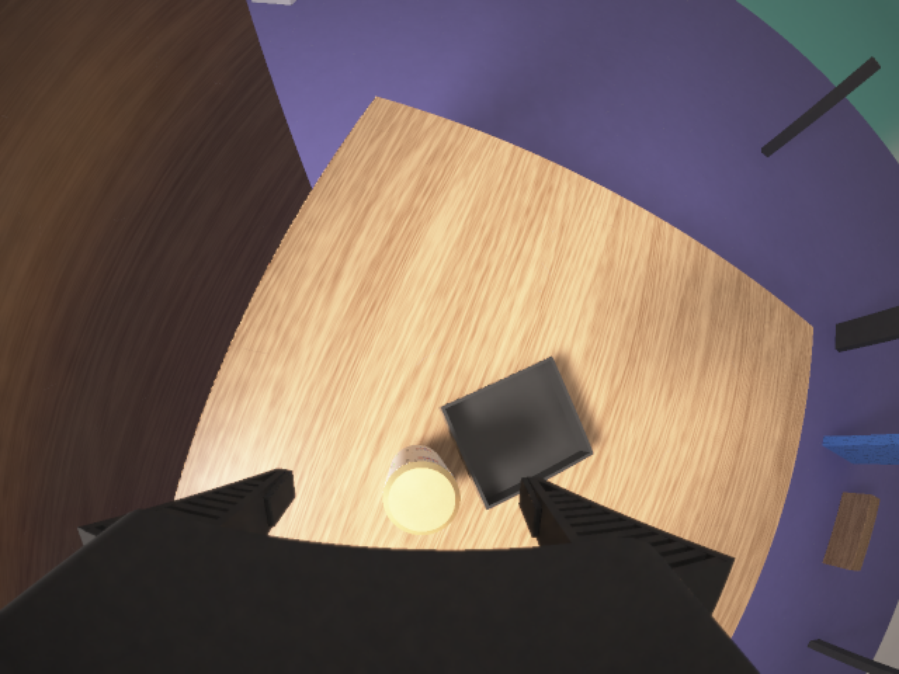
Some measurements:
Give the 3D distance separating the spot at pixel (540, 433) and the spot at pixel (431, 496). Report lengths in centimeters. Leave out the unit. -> 18.1
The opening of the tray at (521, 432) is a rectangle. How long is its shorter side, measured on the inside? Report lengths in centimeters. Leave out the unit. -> 10.4
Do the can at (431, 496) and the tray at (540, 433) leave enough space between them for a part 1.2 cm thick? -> Yep.
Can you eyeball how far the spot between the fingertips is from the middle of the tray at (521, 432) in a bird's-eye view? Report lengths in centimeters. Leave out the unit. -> 11.0
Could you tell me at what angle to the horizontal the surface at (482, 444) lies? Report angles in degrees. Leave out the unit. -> 0
